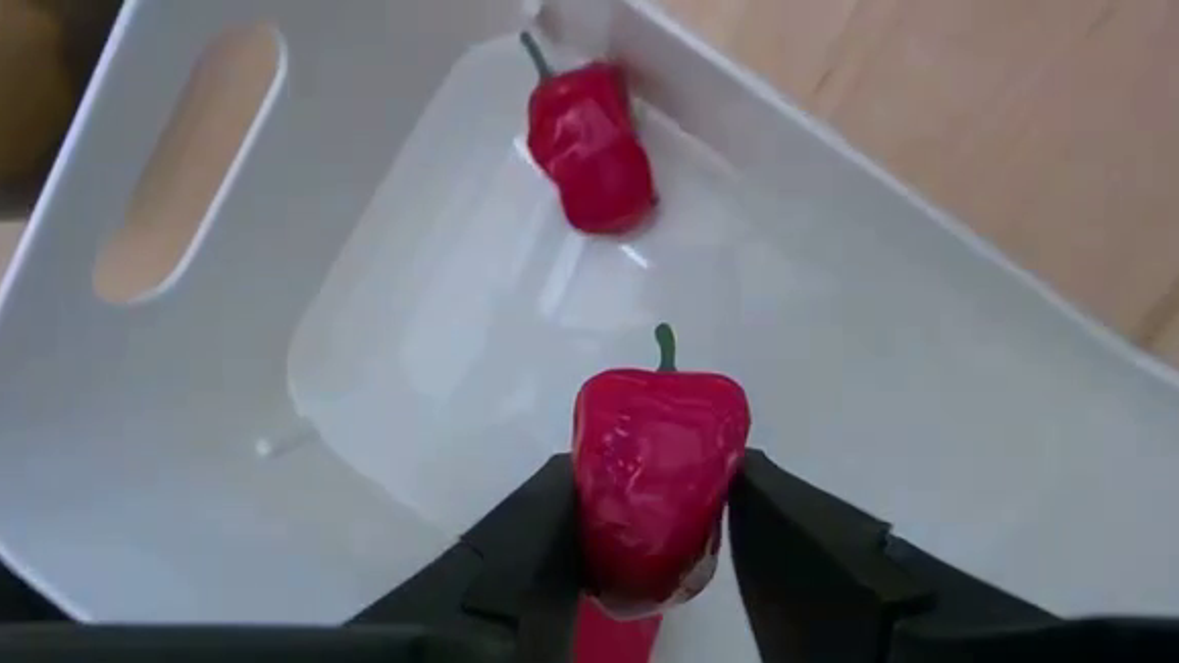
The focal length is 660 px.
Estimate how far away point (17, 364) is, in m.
0.113
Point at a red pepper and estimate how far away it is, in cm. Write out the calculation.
Pixel: (584, 143)
Edges: (529, 145), (632, 117)
Size in pixels = sqrt((632 - 529)^2 + (145 - 117)^2) = 107 px
True size ≈ 2.4 cm
Depth = focal length * true size / size in pixels = 660 * 2.4 / 107 = 14.8 cm
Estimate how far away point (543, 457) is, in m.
0.179
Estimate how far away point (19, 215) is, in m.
0.185
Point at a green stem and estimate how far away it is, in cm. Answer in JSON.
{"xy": [665, 337], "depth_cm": 16.7}
